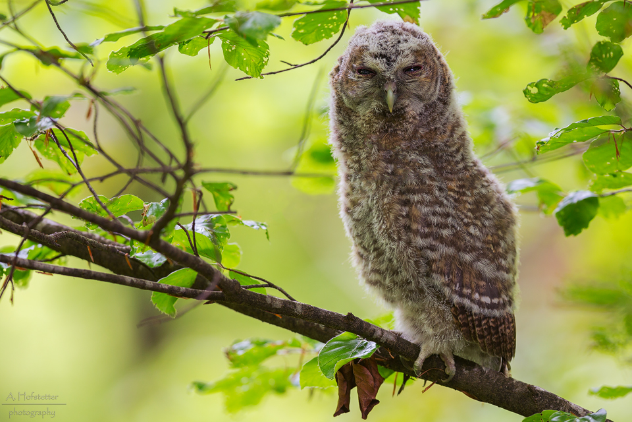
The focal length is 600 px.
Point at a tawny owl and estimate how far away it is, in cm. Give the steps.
Location: (422, 198)
Endpoints: (364, 27), (477, 362)
Span in pixels = sqrt((477 - 364)**2 + (362 - 27)**2) = 354 px
Real span ~ 30.2 cm
Distance = focal length * real span / span in pixels = 600 * 30.2 / 354 = 51.2 cm
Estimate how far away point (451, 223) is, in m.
0.493
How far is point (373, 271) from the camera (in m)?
0.524
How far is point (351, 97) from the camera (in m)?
0.553
